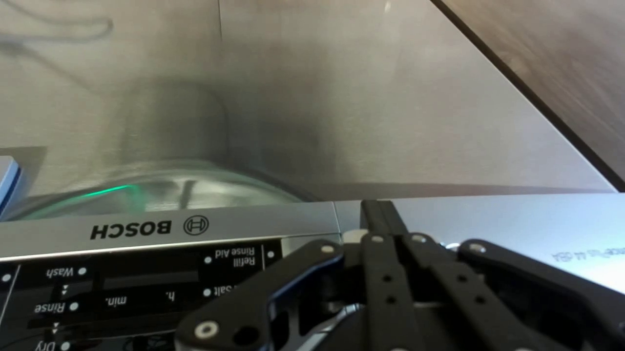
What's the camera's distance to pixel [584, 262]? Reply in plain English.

Pixel [584, 262] is at a depth of 19.2 cm.

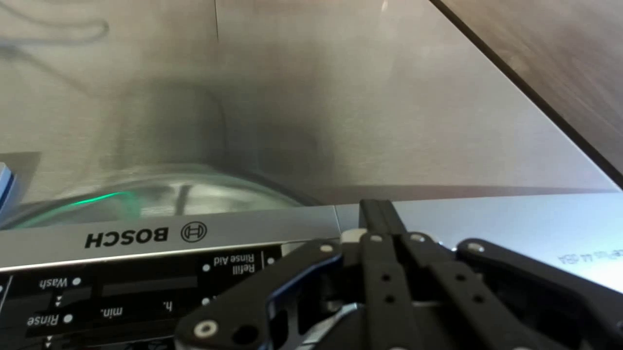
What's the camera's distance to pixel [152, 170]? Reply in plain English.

Pixel [152, 170] is at a depth of 21.3 cm.

